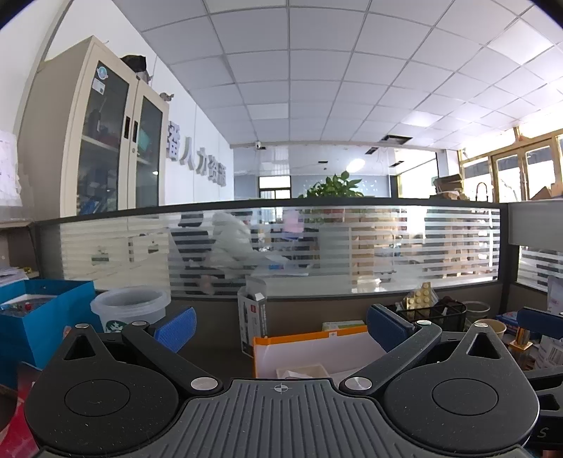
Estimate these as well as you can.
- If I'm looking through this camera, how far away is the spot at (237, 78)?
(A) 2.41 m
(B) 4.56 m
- A
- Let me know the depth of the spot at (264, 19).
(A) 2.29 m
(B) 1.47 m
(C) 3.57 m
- B
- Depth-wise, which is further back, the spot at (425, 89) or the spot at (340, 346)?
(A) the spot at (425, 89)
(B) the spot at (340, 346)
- A
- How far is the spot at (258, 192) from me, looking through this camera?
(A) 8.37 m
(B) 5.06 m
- B
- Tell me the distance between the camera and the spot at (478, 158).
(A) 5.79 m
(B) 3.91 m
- B
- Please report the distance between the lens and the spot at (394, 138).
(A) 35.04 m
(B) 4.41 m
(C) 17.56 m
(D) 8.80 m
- B
